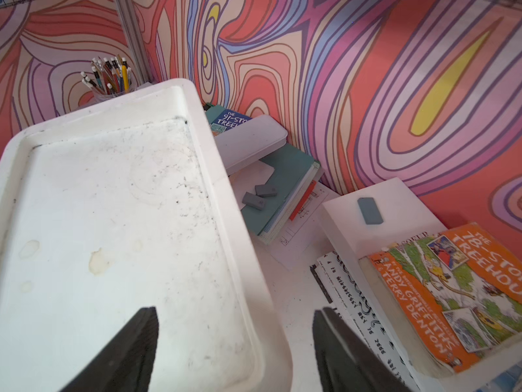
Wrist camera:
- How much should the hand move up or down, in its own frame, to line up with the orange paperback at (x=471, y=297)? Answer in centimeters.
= 13.9 down
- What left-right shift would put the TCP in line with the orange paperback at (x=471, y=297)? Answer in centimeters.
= 28.6 right
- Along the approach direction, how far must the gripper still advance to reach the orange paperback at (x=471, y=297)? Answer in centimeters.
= 13.1
